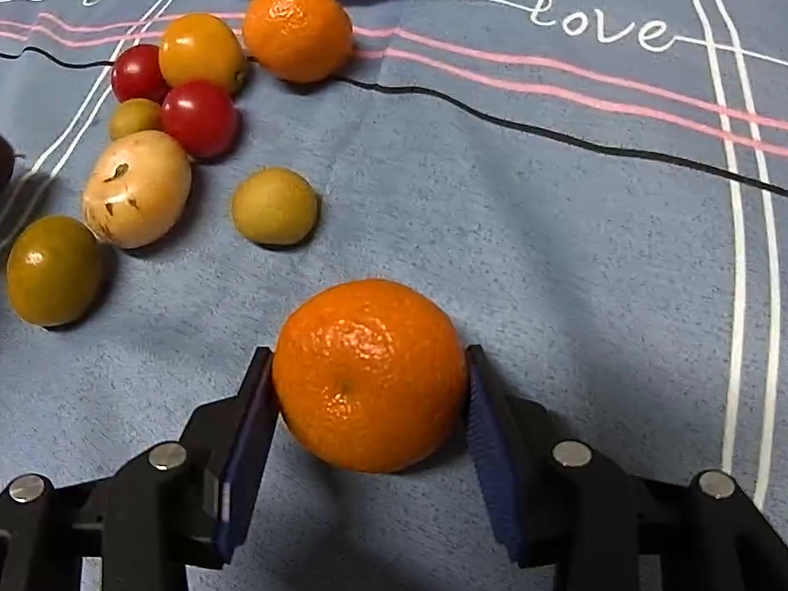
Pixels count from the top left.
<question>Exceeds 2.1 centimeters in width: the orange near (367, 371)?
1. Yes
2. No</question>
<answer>1</answer>
